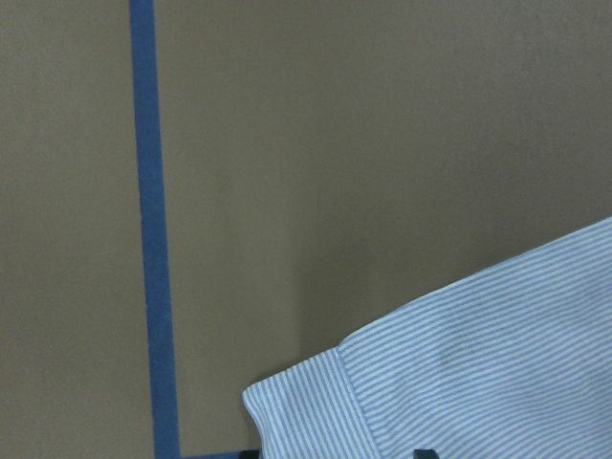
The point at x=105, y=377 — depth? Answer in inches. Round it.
7 in
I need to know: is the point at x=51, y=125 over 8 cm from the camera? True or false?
True
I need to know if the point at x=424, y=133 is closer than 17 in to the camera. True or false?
True
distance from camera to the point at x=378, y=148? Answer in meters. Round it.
0.19 m
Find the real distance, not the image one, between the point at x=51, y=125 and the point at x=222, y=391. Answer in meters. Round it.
0.13 m
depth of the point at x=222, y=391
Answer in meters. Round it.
0.18 m
